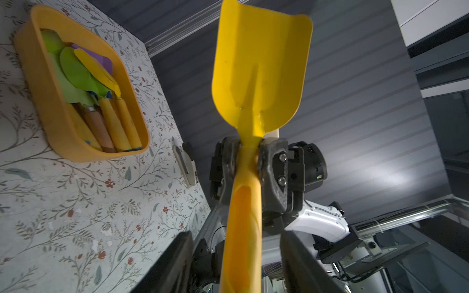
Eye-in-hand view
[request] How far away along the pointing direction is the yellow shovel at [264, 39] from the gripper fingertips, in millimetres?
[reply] 107
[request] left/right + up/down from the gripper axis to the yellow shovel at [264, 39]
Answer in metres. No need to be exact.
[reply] 0.03 to the right, 0.10 up
